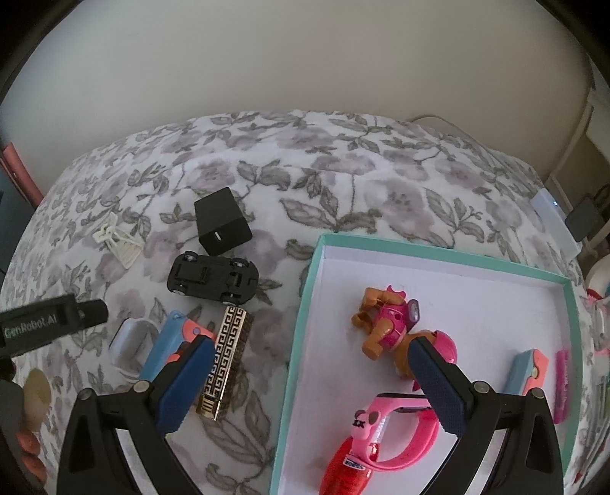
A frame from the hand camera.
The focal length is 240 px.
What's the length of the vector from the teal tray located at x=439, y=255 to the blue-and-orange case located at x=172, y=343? 20.4 centimetres
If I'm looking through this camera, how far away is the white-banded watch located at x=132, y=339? 14.6 centimetres
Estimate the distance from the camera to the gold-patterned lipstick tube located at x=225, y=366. 13.6 centimetres
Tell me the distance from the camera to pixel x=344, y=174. 23.5 centimetres
